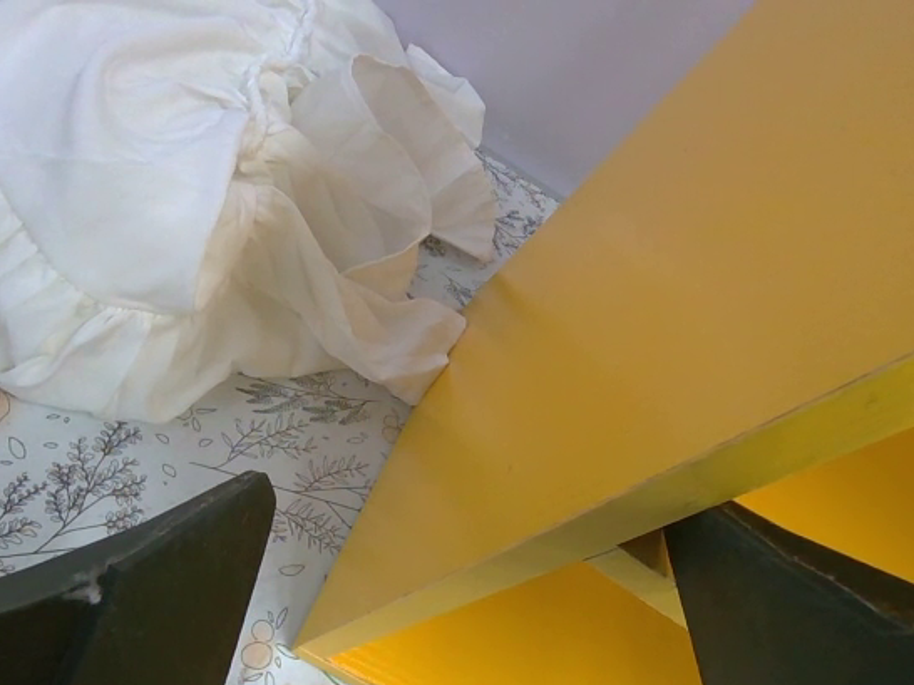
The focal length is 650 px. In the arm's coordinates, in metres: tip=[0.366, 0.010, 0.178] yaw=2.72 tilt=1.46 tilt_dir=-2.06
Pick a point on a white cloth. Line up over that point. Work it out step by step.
White cloth: pixel (191, 191)
Where the gripper would land: (248, 639)
Gap right in the picture ≈ -0.073 m
Gap up in the picture ≈ 0.128 m
Picture right, in the arm's axes = (cos(yaw), sin(yaw)) = (cos(2.72), sin(2.72)) = (-0.912, 0.409)
Picture up, in the arm's axes = (-sin(yaw), cos(yaw)) = (-0.409, -0.912)
Move = gap right × picture right + gap up × picture up = -0.073 × (-0.912, 0.409) + 0.128 × (-0.409, -0.912) = (0.014, -0.147) m
Target = tip + move = (0.366, 0.010) + (0.014, -0.147) = (0.380, -0.137) m
Length of the move = √(0.014² + (-0.147)²) = 0.148 m
Lined up already (within 0.02 m)? 0.148 ≥ 0.02, so no
